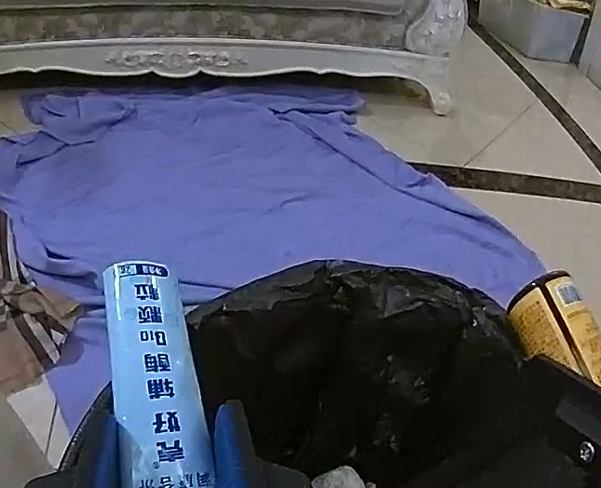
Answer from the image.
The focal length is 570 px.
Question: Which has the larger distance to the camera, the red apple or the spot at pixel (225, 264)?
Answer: not visible

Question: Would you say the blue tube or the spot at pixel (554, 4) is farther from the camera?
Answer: spot at pixel (554, 4)

